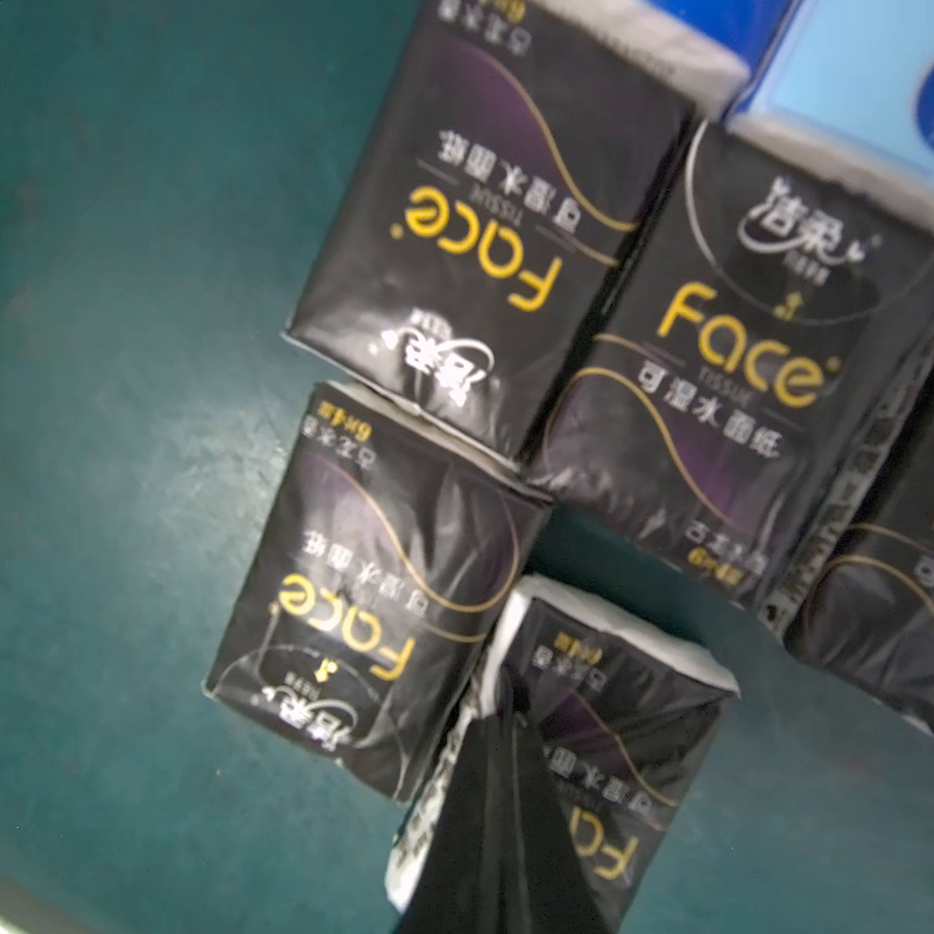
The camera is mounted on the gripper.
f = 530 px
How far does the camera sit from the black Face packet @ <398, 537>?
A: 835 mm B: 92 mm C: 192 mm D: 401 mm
B: 92 mm
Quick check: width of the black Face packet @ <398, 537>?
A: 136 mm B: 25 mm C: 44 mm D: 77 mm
C: 44 mm
